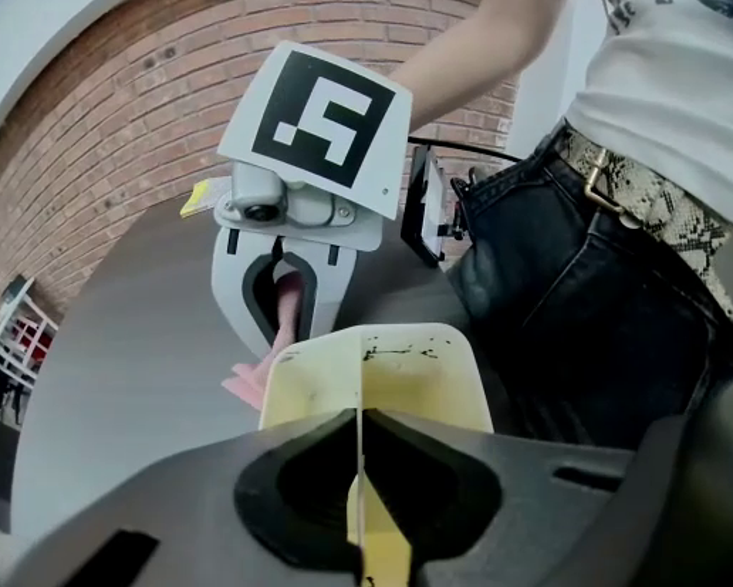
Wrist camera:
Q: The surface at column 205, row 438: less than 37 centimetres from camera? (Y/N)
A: Y
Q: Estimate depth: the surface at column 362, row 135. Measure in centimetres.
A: That's 9.8 centimetres.
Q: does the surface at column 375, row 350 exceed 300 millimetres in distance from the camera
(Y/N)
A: N
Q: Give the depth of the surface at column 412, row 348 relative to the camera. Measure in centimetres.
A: That's 12.2 centimetres.
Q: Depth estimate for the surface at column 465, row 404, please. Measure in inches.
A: Looks like 4.3 inches.
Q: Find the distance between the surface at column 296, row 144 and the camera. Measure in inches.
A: Close to 3.6 inches.
